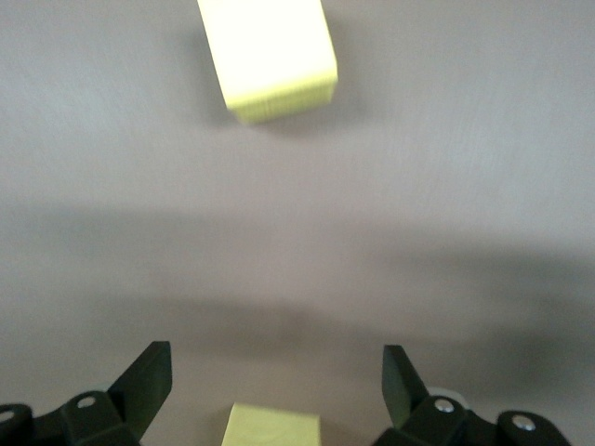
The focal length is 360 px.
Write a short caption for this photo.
Gripper view of yellow blocks

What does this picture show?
Two pale yellow blocks sit on a plain grey surface, with the black fingers of a gripper reaching in from the bottom corners.

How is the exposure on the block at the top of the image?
Overexposed, its top nearly white

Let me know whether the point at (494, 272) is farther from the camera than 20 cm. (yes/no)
yes

